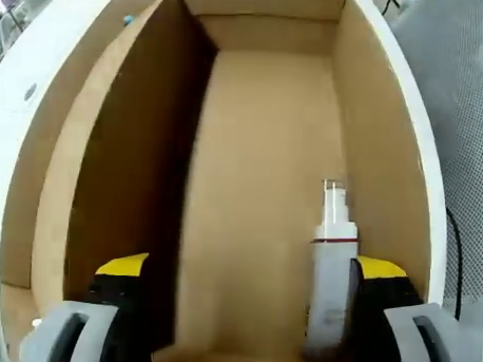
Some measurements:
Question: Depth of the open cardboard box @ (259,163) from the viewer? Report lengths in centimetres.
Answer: It's 17.4 centimetres away.

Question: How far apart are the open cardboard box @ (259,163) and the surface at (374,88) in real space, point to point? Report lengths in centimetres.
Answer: Just about 10.2 centimetres.

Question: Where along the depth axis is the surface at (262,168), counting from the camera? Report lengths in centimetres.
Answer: The depth is 17.2 centimetres.

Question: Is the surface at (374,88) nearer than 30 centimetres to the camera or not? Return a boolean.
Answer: True

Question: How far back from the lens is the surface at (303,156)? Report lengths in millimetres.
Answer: The surface at (303,156) sits about 173 millimetres away.

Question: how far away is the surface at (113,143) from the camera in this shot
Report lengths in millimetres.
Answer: The depth is 110 millimetres.

